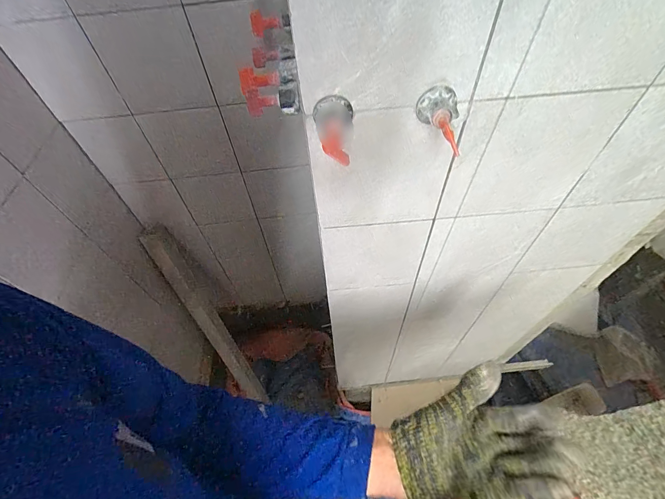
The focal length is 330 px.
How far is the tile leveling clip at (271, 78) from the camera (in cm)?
31.3
